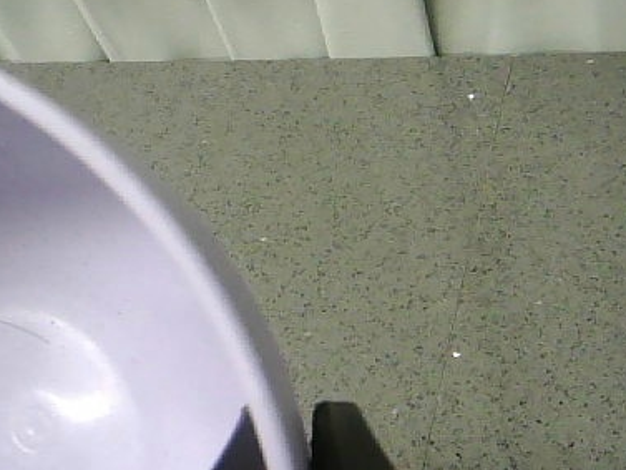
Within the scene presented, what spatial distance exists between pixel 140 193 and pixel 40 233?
5.5 cm

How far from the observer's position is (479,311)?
20.75 inches

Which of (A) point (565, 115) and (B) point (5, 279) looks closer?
(B) point (5, 279)

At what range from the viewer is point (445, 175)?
60.9 centimetres

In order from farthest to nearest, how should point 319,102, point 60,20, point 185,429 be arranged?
point 60,20
point 319,102
point 185,429

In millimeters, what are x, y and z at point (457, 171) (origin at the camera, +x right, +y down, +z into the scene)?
(106, -46, 608)

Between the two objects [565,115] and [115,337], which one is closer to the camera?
[115,337]

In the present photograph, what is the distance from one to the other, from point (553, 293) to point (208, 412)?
416 millimetres

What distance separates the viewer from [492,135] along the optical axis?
0.62 metres

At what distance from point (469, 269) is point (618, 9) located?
0.781ft

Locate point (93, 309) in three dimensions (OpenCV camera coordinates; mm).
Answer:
(-41, 14, 153)

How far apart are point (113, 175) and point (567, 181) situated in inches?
20.30

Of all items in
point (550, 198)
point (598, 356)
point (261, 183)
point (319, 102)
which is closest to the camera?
point (598, 356)

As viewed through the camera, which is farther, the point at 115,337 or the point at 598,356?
the point at 598,356

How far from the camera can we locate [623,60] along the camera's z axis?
25.03 inches

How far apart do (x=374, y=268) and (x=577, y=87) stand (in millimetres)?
214

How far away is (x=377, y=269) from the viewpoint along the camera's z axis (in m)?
0.57

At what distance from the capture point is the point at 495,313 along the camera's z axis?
52.3cm

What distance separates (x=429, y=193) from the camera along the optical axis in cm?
60.2

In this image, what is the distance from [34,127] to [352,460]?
72 millimetres

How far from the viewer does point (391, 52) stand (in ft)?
2.31

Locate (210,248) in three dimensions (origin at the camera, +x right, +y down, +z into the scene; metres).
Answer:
(-0.013, 0.002, 0.102)

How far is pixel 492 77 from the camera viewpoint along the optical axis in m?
0.66
